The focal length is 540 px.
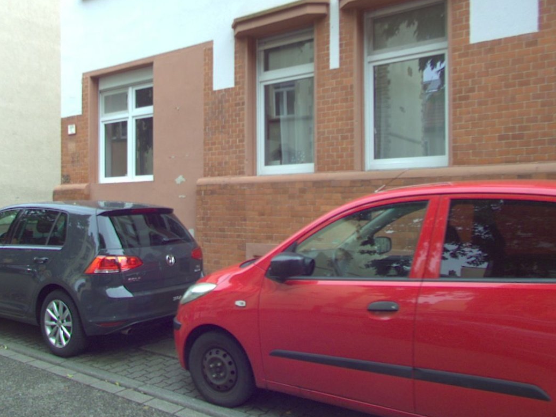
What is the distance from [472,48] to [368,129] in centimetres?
142

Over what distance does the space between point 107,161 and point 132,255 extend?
218 inches

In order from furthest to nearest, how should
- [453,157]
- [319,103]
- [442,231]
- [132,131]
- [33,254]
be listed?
[132,131] → [319,103] → [453,157] → [33,254] → [442,231]

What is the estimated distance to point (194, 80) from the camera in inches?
321

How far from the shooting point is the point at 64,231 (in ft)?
15.7

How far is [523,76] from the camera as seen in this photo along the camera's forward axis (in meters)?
5.95

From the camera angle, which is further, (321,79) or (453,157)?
(321,79)

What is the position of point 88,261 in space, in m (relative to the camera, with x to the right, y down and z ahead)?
(-1.68, 0.46, 4.56)

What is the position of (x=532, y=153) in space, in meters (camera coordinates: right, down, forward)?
(2.49, -0.54, 5.92)

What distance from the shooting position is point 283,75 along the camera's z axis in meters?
7.65

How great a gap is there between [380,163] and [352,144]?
0.42m

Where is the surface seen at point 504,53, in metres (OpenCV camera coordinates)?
(2.30, -1.57, 6.05)

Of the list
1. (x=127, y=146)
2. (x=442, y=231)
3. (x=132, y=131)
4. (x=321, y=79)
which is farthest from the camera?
(x=127, y=146)

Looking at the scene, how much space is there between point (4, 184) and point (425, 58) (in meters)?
13.0

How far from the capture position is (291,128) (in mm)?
8105

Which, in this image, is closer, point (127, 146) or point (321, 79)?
point (321, 79)

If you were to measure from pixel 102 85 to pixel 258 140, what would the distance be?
3607mm

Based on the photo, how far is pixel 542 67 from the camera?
5865mm

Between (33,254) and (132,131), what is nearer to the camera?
(33,254)

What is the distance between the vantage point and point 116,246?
4551 mm

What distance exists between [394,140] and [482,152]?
1302mm

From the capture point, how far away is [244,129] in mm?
7655

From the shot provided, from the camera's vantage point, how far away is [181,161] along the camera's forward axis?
8.26m
